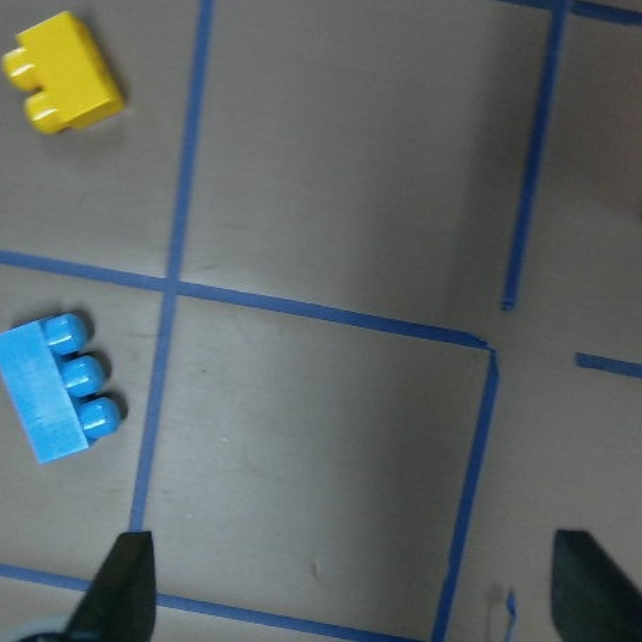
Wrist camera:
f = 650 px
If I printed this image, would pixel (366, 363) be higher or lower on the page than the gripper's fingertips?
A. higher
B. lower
A.
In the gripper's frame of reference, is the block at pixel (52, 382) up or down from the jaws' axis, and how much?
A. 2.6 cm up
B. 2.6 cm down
B.
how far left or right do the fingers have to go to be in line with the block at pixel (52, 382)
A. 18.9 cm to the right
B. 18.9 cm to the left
B.
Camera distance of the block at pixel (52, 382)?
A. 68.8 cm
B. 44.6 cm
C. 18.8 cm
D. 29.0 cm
B.
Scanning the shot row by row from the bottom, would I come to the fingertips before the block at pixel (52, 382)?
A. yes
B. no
A.
